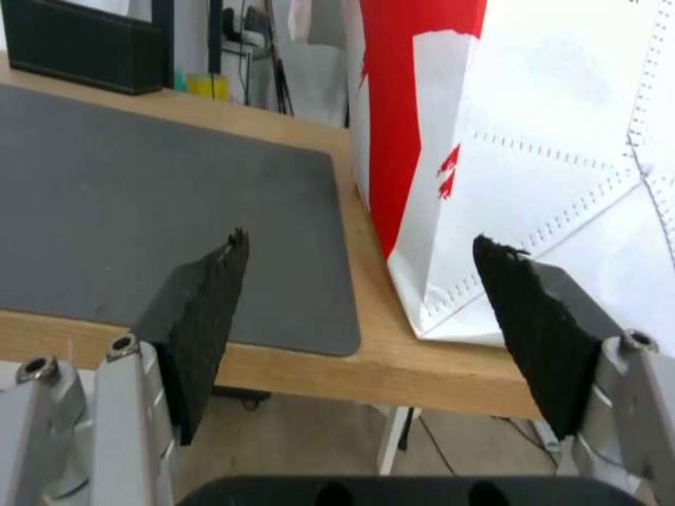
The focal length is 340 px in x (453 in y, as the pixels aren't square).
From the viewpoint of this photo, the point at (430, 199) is 19.6 centimeters away.
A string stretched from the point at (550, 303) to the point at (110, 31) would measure 70.8 centimeters.
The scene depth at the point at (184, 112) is 57.7 centimeters.
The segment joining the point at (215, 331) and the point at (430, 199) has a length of 13.3 centimeters.
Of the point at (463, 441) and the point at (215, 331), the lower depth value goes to the point at (215, 331).
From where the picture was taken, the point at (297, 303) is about 21.3 centimeters away.
